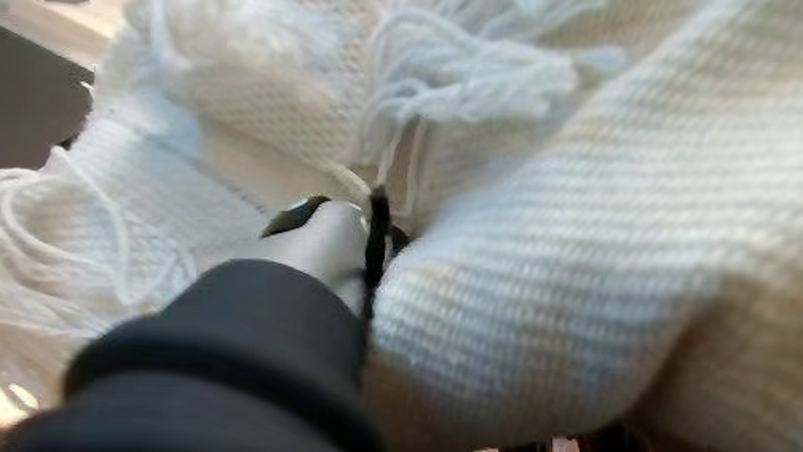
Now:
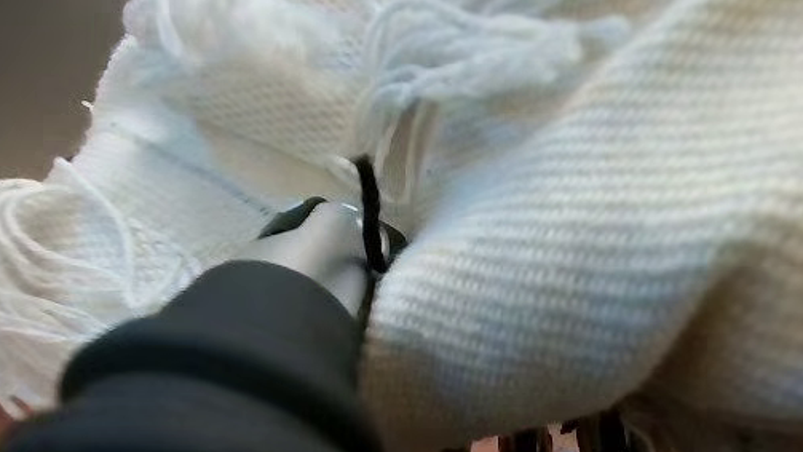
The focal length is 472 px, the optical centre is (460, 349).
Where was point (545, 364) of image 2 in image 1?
moved
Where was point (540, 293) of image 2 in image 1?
moved
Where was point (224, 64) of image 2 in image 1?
moved
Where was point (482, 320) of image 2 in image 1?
moved
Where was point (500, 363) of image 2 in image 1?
moved
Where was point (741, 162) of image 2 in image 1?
moved
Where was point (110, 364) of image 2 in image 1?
on the gripper
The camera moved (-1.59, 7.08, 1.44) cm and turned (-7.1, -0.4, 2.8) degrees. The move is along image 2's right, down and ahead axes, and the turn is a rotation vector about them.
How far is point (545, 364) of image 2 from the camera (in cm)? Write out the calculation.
Same point in image 1: it moved, so can't triangulate
Depth ≈ 7.3 cm
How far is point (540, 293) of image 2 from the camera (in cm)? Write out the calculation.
Same point in image 1: it moved, so can't triangulate
Depth ≈ 6.9 cm
